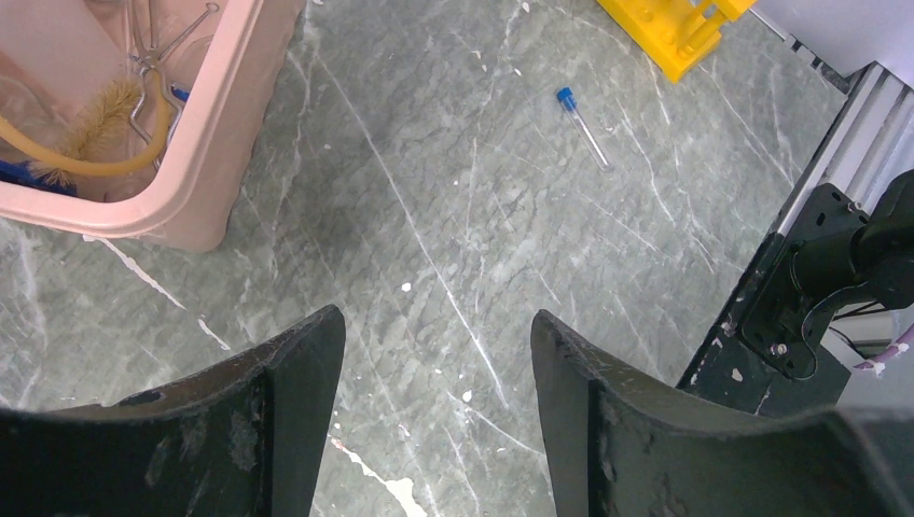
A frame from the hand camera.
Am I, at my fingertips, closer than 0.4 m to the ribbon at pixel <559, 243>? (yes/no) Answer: I can't see the ribbon here.
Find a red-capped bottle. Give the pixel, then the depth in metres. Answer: The camera can't see the red-capped bottle from here.
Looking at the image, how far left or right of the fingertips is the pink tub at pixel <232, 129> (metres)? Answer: left: 0.130 m
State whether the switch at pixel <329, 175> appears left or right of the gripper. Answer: I can't see the switch here.
